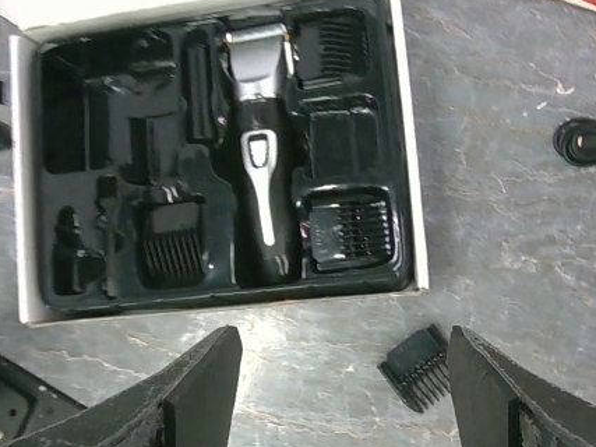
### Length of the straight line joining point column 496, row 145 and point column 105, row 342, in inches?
13.0

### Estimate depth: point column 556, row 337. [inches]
14.0

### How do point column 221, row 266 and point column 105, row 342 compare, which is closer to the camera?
point column 221, row 266

